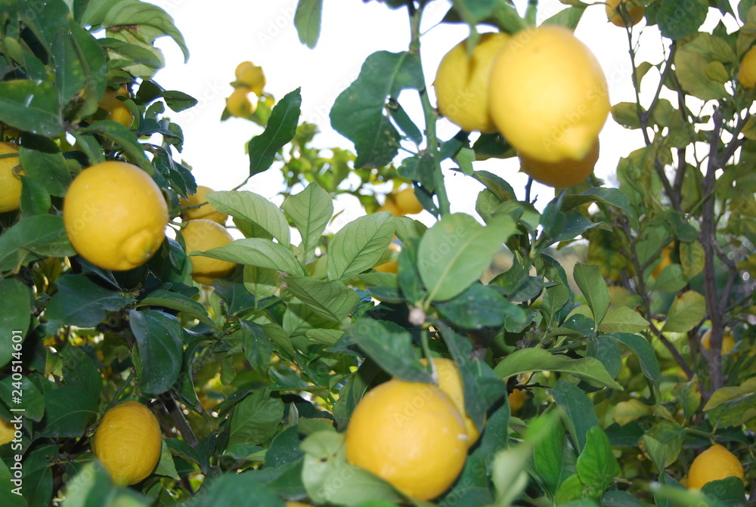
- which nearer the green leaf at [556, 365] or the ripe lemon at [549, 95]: the ripe lemon
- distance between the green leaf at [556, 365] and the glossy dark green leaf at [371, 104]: 24.2 cm
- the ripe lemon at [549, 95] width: 7.0 cm
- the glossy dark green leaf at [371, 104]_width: 4.6 cm
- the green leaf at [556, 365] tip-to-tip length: 9.3 cm
